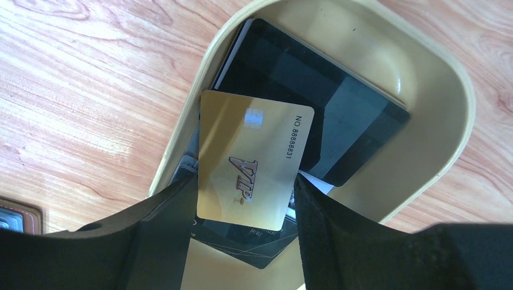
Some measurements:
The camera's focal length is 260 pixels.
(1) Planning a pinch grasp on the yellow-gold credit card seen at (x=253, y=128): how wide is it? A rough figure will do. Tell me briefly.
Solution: Close to 0.05 m.
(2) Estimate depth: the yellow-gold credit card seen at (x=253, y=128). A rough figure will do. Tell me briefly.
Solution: 0.12 m, roughly.
